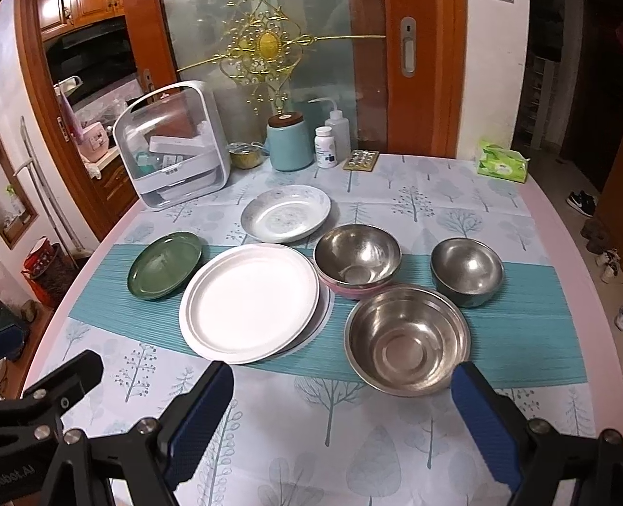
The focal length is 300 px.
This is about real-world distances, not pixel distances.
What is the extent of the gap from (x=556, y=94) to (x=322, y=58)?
3034 millimetres

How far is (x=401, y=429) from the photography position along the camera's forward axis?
0.28 metres

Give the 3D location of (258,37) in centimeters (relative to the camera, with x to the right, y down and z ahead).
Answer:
(-15.4, -57.1, 61.8)

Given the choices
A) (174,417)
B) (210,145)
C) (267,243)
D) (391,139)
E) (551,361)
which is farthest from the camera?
(391,139)

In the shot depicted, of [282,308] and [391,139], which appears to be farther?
[391,139]

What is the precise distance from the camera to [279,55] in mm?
647

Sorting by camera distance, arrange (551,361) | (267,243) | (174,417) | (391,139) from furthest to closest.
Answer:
(391,139)
(267,243)
(551,361)
(174,417)

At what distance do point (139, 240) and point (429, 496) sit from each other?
2.474 ft

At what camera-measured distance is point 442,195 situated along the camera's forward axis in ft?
1.92

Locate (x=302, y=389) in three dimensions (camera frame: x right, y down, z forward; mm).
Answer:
(-14, 169, 339)

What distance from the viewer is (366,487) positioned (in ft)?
0.78

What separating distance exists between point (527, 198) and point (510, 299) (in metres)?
0.33

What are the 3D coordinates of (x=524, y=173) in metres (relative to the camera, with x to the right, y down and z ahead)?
(0.525, -0.217, 0.582)

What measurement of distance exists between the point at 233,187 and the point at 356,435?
0.64m

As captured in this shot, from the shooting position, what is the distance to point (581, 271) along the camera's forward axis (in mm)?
383

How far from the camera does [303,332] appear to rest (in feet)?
1.31

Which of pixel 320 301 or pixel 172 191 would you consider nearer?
pixel 320 301

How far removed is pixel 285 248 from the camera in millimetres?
503

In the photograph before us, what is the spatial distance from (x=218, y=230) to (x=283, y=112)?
0.40 metres

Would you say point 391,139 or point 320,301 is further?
point 391,139

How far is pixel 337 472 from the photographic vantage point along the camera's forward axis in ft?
0.84

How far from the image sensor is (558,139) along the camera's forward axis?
7.272ft

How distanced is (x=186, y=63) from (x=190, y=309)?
2.408ft
